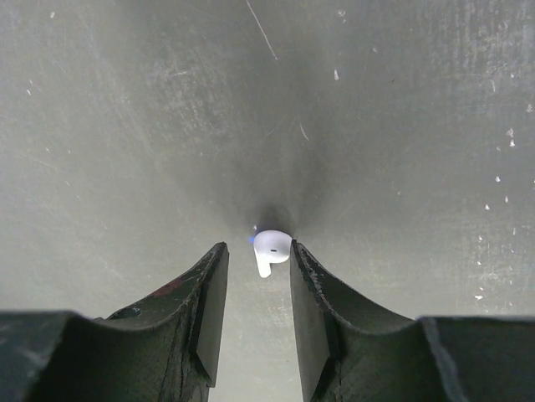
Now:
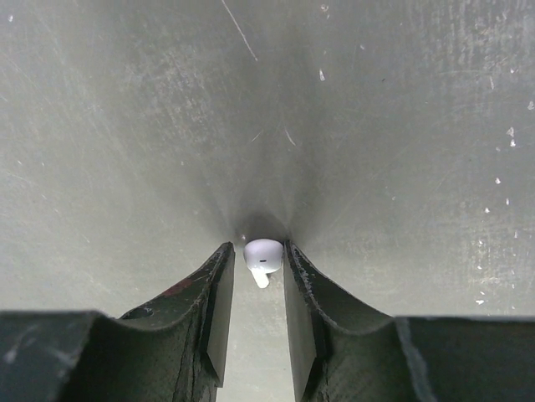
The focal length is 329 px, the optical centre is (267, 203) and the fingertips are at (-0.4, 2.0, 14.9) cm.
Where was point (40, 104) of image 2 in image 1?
[72, 94]
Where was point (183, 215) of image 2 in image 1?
[198, 204]
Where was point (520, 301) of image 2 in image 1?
[517, 298]
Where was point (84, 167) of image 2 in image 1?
[107, 155]
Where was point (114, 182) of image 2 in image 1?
[134, 171]
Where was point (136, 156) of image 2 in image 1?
[158, 146]
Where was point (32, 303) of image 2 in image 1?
[46, 288]
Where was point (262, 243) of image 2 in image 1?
[273, 234]
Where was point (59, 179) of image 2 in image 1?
[83, 166]
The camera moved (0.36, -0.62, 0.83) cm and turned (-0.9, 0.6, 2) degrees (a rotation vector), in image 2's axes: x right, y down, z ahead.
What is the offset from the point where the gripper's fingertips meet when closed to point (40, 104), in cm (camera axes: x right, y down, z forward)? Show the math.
Same point in image 1: (72, 94)
Lens distortion: small
Corrected for the turn = (72, 94) rotated by (0.9, -0.6, -2) degrees = (62, 95)
Disparity in x = 62 - 40 = 22 px
Pixels from centre = 62 - 267 = -205 px
Depth = (focal length × move right - pixels from centre × move ahead) / disparity = (329 × 0.36 - (-205) × 0.83) / 22 = (118.44 - (-170.15)) / 22 = 288.59 / 22 = 13.1 cm
Right of the camera ≈ -9.2 cm
Down from the camera ≈ -4.0 cm
From the fingertips = (right, down, depth) - fingertips = (-9.2, -4.0, 13.1) - (-0.4, 2.0, 14.9) = (-8.8, -6.0, -1.8) cm
Would closing now pinch that exact spot? no
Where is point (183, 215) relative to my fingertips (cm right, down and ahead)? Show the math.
Same point in image 1: (198, 204)
Lens distortion: small
Corrected for the turn = (198, 204) rotated by (0.9, -0.6, -2) degrees = (194, 201)
Disparity in y = 201 - 215 = -14 px
Pixels from centre = 201 - 203 = -2 px
Depth = (focal length × move down - pixels from centre × move ahead) / disparity = (329 × (-0.62) - (-2) × 0.83) / (-14) = (-203.98 - (-1.66)) / (-14) = -202.32 / (-14) = 14.5 cm
Right of the camera = (x - centre x) × depth / focal length = (183 - 267) × 14.5 / 329 = -3.7 cm
Down from the camera = (y - centre y) × depth / focal length = (215 - 203) × 14.5 / 329 = 0.5 cm
From the fingertips = (right, down, depth) - fingertips = (-3.7, 0.5, 14.5) - (-0.4, 2.0, 14.9) = (-3.3, -1.5, -0.4) cm
Would closing now pinch that exact spot? maybe
